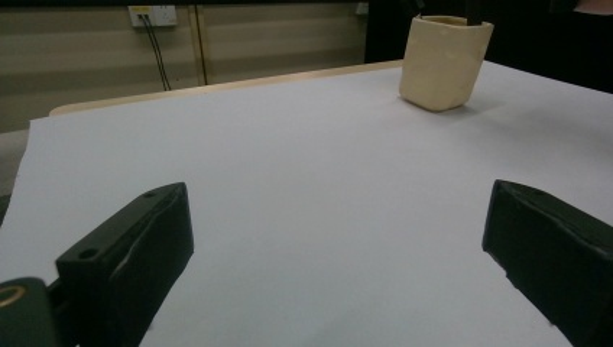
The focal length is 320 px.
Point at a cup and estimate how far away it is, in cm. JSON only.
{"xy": [446, 42], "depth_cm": 37.4}
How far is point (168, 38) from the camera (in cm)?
132.8
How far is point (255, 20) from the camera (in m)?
1.489
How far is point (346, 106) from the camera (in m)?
0.432
